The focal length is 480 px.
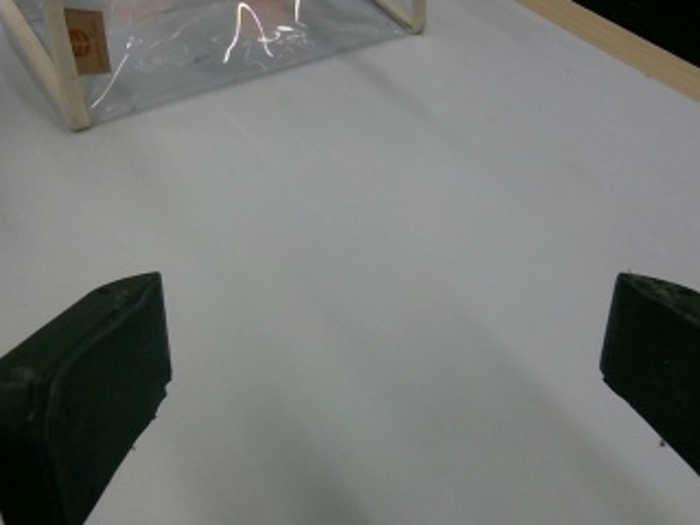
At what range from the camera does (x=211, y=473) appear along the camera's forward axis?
0.522 feet

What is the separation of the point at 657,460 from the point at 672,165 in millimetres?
186

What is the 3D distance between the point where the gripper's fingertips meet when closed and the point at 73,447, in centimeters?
7.0

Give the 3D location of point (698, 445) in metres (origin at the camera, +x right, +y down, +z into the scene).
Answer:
(0.053, 0.028, 0.073)

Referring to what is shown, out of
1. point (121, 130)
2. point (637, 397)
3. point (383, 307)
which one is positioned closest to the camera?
point (637, 397)

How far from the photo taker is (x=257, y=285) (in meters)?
0.206

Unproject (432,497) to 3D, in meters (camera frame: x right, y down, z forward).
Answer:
(0.028, 0.079, 0.160)

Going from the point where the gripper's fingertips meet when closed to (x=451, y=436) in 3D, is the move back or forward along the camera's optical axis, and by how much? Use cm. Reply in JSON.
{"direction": "forward", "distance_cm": 6.1}

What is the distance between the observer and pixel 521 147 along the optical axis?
0.279 m

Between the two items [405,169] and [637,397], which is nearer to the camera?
[637,397]

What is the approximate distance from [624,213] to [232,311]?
0.207m

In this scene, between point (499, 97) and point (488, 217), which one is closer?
point (488, 217)

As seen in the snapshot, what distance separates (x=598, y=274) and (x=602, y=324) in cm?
2.9

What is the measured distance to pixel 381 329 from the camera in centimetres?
19.8

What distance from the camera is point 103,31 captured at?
0.243 metres

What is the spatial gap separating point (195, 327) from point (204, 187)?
80mm

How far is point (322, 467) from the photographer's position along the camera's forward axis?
163 mm

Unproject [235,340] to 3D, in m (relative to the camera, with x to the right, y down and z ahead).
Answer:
(-0.046, 0.031, 0.189)

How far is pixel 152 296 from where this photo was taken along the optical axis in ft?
0.261

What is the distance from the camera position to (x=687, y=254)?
238 millimetres

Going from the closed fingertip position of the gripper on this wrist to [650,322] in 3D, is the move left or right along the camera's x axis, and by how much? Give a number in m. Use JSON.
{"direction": "right", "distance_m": 0.043}

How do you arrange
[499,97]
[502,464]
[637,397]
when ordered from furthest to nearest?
[499,97], [502,464], [637,397]

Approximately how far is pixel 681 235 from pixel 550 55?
172 mm

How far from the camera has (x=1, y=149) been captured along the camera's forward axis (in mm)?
242

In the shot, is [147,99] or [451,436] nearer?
[451,436]

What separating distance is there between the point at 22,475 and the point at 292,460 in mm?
117

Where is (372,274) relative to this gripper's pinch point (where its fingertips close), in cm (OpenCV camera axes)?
(0.3, -0.1, 10.2)
